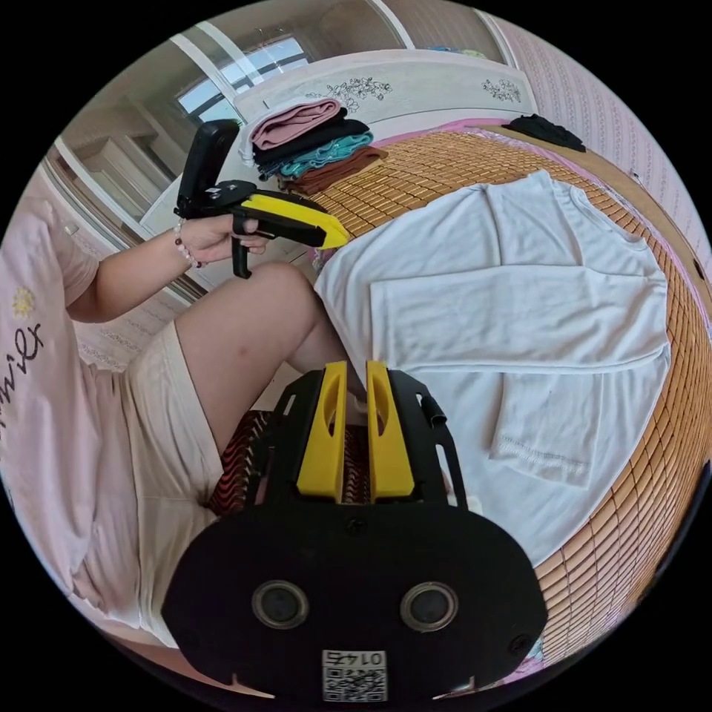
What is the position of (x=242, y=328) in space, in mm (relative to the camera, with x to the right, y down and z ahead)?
(-155, -47, 254)

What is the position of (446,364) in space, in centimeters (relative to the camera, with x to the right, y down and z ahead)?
(8.1, 0.0, 18.0)

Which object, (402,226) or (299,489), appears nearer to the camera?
(299,489)

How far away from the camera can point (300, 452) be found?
0.07m

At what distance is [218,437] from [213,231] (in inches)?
9.73

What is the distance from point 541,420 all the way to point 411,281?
19.7 centimetres

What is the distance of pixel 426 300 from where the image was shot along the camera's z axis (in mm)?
213

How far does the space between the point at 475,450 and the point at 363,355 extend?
156mm

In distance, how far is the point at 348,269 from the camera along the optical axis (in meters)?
0.28

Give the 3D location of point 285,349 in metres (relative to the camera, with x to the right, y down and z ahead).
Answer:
(-0.111, -0.022, 0.311)

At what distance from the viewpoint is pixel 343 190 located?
41.3 cm

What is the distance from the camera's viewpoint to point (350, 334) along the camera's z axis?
26.5cm

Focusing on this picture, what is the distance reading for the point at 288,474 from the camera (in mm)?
61

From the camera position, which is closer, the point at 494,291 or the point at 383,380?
the point at 383,380

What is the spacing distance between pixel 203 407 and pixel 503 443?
0.32 m

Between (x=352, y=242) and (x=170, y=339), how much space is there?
0.962 feet

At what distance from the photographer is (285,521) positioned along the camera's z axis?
0.04 m

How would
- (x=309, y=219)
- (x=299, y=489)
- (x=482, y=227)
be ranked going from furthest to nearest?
(x=482, y=227), (x=309, y=219), (x=299, y=489)

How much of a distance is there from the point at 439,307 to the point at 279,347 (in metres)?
0.23

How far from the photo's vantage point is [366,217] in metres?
0.32

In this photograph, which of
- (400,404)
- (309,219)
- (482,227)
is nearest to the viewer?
(400,404)

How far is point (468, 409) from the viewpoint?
16.1 centimetres

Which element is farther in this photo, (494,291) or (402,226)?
(402,226)
